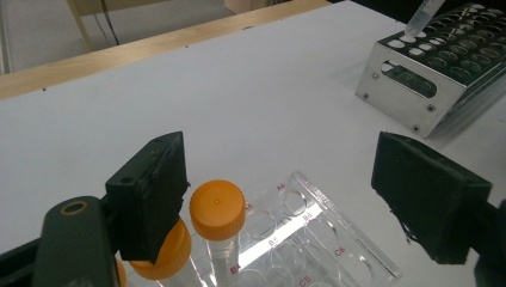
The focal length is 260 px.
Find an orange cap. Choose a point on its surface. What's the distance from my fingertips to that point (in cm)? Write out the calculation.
Where the fingertips would meet: at (276, 148), depth ~ 11.2 cm
Orange cap: at (216, 202), depth ~ 9.6 cm
Forward = object depth - fingertip depth = 9.6 - 11.2 = -1.6 cm
Right of the fingertips ~ -2.3 cm
Down from the fingertips ~ 2.0 cm
Total distance = sqrt(forward**2 + right**2 + down**2) = sqrt((-1.6)**2 + (-2.3)**2 + 2.0**2) = 3.4 cm
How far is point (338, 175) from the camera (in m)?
0.256
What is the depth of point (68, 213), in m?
0.060
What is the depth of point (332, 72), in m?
0.379
